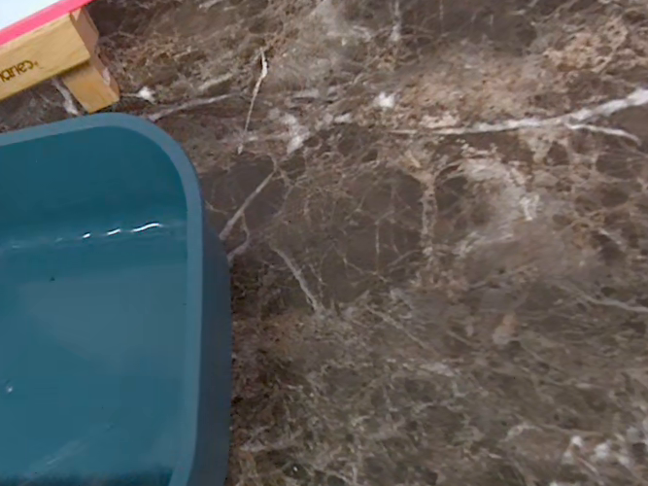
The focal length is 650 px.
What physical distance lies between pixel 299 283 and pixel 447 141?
0.08 m

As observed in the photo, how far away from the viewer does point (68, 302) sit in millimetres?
294

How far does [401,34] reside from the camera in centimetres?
31.4

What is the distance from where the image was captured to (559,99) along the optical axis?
0.29 m

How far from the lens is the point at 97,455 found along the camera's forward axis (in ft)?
0.86

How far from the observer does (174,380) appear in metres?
0.27

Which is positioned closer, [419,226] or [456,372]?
[456,372]

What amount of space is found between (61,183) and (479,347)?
0.607 feet

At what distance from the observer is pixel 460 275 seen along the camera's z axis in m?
0.27

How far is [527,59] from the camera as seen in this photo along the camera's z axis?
0.970 feet

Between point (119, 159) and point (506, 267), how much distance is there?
0.16 m

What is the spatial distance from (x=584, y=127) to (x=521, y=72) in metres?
0.04

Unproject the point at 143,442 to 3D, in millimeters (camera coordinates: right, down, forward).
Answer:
(-76, 78, 261)

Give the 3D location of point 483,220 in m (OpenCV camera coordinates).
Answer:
(0.061, -0.008, 0.273)

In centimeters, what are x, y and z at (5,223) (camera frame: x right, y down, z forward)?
(-15.5, -0.9, 29.9)

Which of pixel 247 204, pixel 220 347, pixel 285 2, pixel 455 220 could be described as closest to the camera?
pixel 220 347

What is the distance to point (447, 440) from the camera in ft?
0.80

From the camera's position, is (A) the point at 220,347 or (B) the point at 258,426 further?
(B) the point at 258,426

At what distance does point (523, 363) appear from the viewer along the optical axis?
0.818 feet

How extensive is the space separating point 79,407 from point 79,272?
0.200 feet

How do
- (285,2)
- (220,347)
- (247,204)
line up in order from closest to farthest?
(220,347), (247,204), (285,2)

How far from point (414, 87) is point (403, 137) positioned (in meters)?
0.02

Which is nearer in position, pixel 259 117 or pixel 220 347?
pixel 220 347
